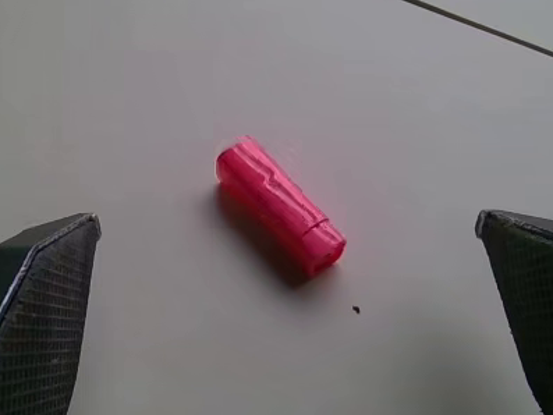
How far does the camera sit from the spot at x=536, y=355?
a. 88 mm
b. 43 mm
a. 88 mm
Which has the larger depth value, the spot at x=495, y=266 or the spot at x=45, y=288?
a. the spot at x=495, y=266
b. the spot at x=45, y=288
a. the spot at x=495, y=266
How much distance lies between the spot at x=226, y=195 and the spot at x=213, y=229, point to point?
10 mm.
